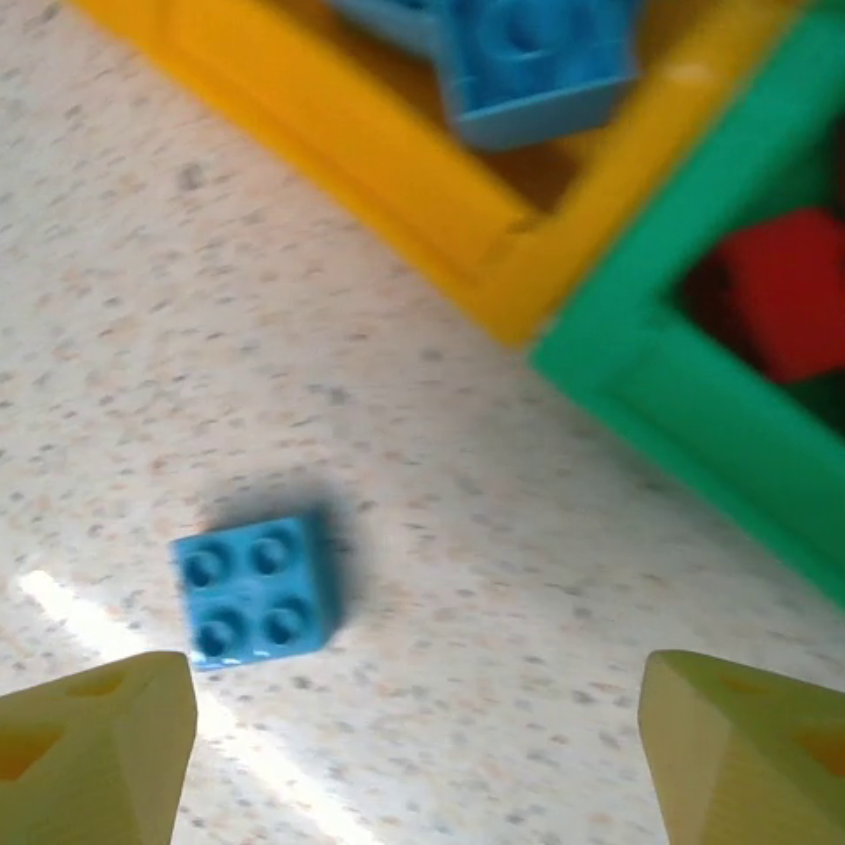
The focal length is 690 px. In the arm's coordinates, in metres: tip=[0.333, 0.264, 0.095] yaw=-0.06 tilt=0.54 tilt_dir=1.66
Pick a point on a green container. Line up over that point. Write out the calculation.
Green container: at (756, 458)
Where the gripper would land: (442, 590)
Gap right in the image ≈ 0.060 m
Gap up in the image ≈ 0.032 m
Image right, in the arm's axes = (cos(yaw), sin(yaw)) = (cos(-0.06), sin(-0.06)) = (0.998, -0.060)
Image up, in the arm's axes = (-sin(yaw), cos(yaw)) = (0.060, 0.998)
Move = gap right × image right + gap up × image up = 0.060 × (0.998, -0.060) + 0.032 × (0.060, 0.998) = (0.062, 0.028) m
New position = tip + move = (0.333, 0.264) + (0.062, 0.028) = (0.395, 0.292) m
Distance to move = √(0.062² + 0.028²) = 0.068 m
Already lined up (within 0.02 m)? 0.068 ≥ 0.02, so no
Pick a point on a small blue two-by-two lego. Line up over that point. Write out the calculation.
Small blue two-by-two lego: at (257, 590)
Where the gripper would land: (442, 590)
Gap right in the image ≈ -0.042 m
Gap up in the image ≈ 0.002 m
Image right, in the arm's axes = (cos(yaw), sin(yaw)) = (cos(-0.06), sin(-0.06)) = (0.998, -0.060)
Image up, in the arm's axes = (-sin(yaw), cos(yaw)) = (0.060, 0.998)
Move = gap right × image right + gap up × image up = -0.042 × (0.998, -0.060) + 0.002 × (0.060, 0.998) = (-0.042, 0.005) m
New position = tip + move = (0.333, 0.264) + (-0.042, 0.005) = (0.291, 0.269) m
Distance to move = √((-0.042)² + 0.005²) = 0.042 m
Already lined up (within 0.02 m)? 0.042 ≥ 0.02, so no
